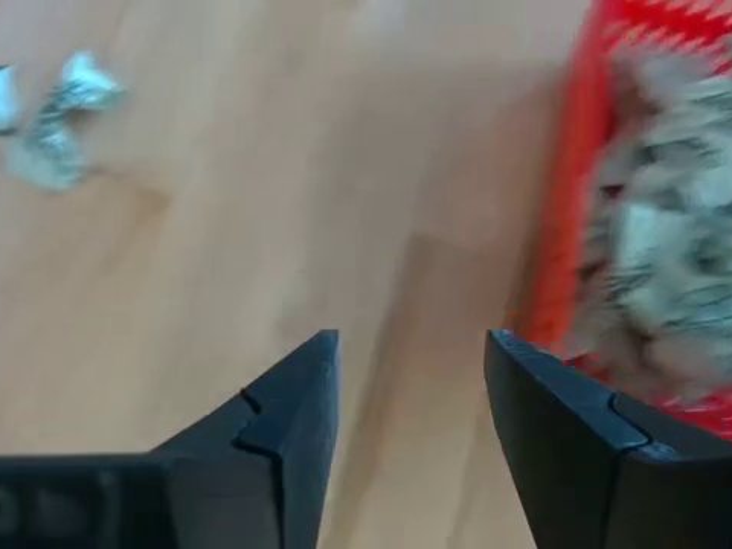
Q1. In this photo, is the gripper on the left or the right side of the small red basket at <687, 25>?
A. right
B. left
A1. B.

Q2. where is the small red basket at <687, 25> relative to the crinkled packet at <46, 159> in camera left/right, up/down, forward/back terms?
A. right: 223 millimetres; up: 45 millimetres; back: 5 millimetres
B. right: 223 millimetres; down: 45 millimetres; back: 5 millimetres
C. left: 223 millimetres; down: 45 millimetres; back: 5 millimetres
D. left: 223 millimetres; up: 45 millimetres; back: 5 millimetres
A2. A.

